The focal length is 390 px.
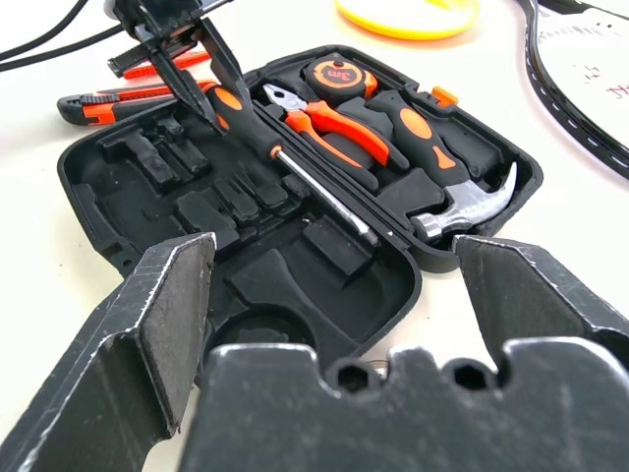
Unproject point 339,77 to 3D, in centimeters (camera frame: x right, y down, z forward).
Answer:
(2.5, -14.1, 35.5)

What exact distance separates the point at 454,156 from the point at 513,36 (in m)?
0.301

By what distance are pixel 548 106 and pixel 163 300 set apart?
0.433 meters

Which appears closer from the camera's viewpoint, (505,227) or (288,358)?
(288,358)

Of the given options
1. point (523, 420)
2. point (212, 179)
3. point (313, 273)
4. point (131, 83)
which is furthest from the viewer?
point (131, 83)

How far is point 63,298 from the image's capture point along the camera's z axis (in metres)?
0.238

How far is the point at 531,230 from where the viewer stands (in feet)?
0.974

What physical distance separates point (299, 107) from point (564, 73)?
312mm

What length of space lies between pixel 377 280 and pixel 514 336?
16.7 cm

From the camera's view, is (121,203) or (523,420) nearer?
(523,420)

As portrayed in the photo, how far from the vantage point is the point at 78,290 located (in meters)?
0.241

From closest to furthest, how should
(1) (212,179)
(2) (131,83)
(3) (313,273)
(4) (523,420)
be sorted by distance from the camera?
1. (4) (523,420)
2. (3) (313,273)
3. (1) (212,179)
4. (2) (131,83)

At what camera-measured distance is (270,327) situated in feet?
0.709

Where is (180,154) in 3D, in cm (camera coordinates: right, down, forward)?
(-9.9, -5.9, 29.6)

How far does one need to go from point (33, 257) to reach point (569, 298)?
29.4 cm

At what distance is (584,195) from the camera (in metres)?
0.326

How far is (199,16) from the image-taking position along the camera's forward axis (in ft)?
0.866

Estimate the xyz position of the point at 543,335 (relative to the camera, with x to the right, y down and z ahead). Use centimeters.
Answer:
(4.1, 1.8, 6.8)

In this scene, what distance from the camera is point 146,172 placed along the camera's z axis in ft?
0.919

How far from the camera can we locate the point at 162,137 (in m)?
0.306

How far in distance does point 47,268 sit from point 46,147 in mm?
127

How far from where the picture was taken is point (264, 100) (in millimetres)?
342
